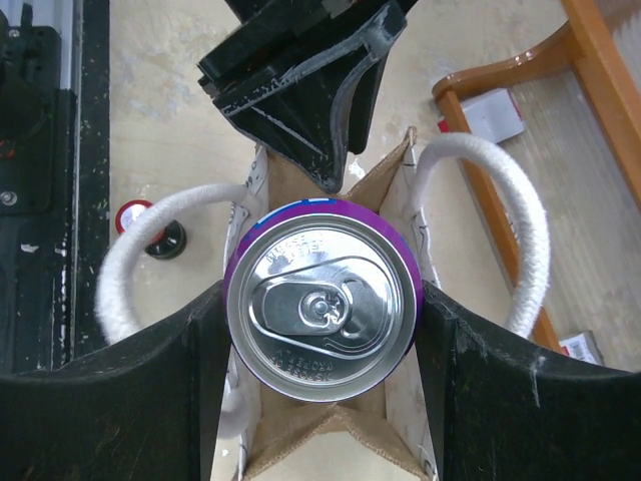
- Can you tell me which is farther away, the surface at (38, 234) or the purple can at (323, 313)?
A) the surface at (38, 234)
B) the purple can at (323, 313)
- A)
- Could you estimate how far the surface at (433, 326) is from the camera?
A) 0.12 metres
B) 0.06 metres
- A)
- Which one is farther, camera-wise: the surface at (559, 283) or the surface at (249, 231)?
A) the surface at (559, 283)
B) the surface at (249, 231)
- A)
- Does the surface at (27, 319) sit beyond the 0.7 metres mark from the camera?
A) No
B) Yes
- A)
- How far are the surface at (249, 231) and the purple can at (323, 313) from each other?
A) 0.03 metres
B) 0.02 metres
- A)
